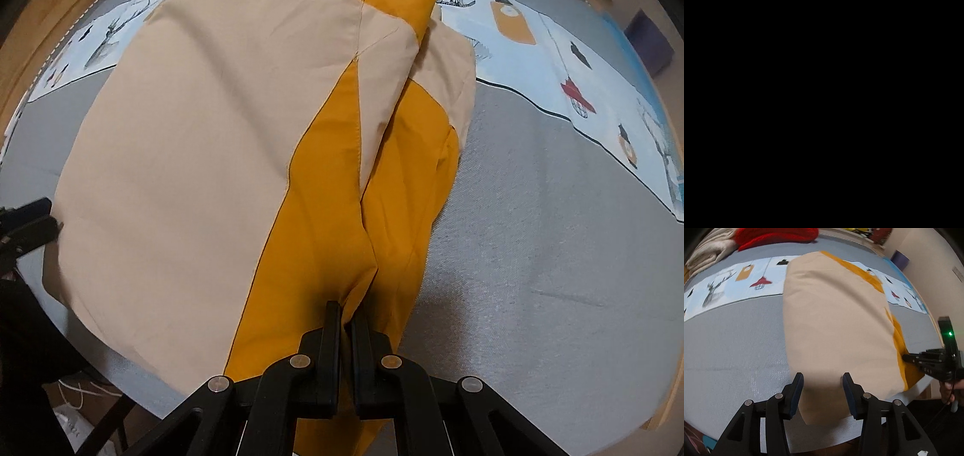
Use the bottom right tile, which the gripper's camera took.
Need depth of the point at 795,346 from the camera. [centimeters]
14.7 cm

Give an estimate of the distance between the point at 870,390 and the point at 795,346. [centimeters]
13.6 cm

In this picture, how far from the camera is the point at 812,369 in centimeters?
14.1 cm

What is the distance between the camera and the point at 780,417 in centimeters?
5.6 cm

Camera distance of the point at 791,265 in centimeters?
19.0 cm

how far is the point at 791,265 from the point at 758,337 in real life
[centimeters]
18.3 cm

Going by depth from the camera, is the point at 870,390 the nearer one relative to the point at 758,337?
yes

depth from camera for the point at 832,291
[centimeters]
18.9 cm

